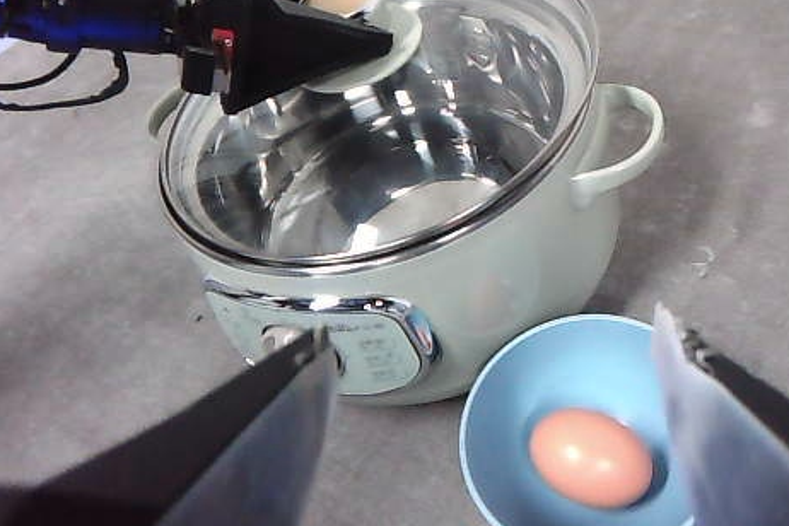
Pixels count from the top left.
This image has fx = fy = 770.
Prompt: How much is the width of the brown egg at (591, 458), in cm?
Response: Looks like 4.2 cm.

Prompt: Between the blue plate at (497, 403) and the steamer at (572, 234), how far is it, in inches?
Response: About 3.6 in, straight-line.

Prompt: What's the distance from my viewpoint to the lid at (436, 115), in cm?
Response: It's 52.0 cm away.

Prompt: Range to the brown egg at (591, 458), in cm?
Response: That's 35.7 cm.

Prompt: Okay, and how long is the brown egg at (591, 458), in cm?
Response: 6.0 cm or so.

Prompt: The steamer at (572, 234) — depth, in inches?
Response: Close to 15.3 in.

